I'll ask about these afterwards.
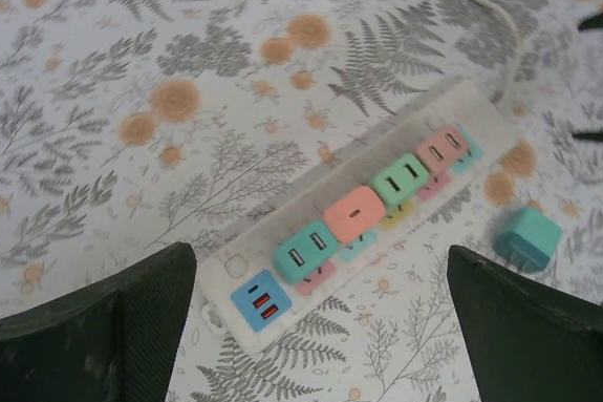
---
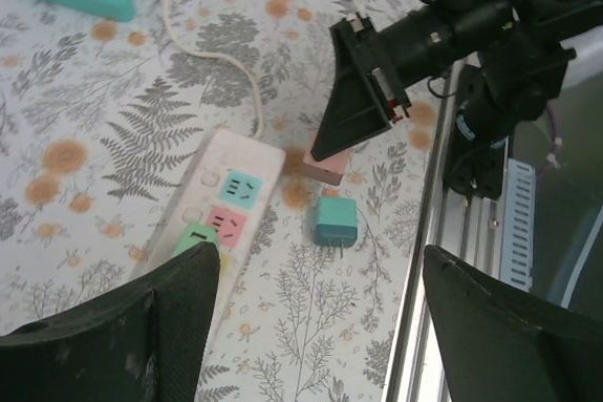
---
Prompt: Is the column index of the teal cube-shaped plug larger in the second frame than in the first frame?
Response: No

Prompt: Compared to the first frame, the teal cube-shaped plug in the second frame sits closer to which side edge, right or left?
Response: Left

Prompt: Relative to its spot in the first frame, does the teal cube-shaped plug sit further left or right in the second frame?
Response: Left

